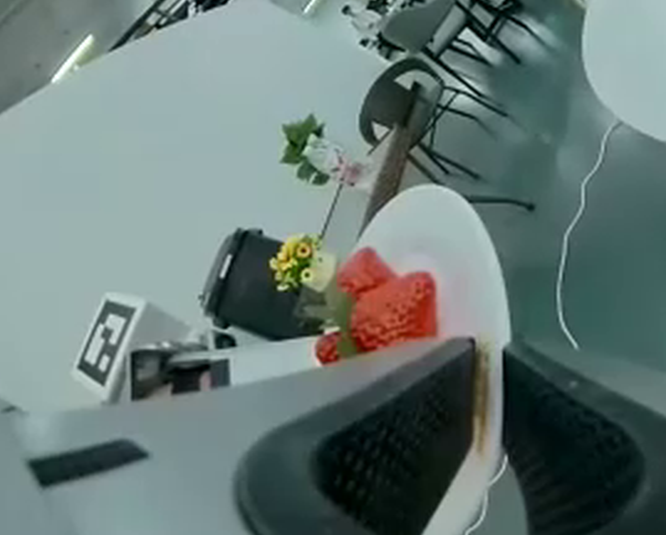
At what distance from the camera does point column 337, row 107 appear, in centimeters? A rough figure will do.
326

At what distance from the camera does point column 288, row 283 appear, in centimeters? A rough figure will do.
121

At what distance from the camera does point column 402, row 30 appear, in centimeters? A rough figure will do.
189

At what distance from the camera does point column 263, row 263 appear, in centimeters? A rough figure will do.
232

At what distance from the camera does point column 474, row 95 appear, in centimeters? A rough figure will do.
205

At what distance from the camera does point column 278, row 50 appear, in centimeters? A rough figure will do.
331

